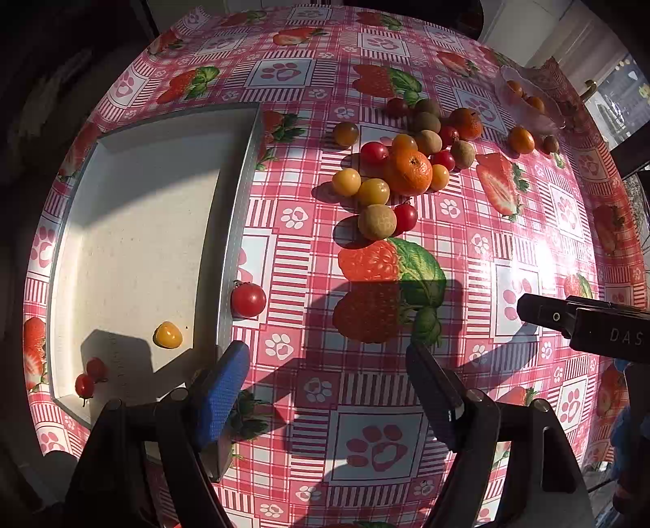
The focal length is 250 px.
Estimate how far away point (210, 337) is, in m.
0.166
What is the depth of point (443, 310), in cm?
17.9
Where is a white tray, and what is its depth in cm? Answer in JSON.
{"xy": [147, 250], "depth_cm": 17.5}
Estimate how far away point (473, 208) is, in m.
0.197
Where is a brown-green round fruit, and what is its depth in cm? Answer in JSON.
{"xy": [378, 220], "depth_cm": 16.5}
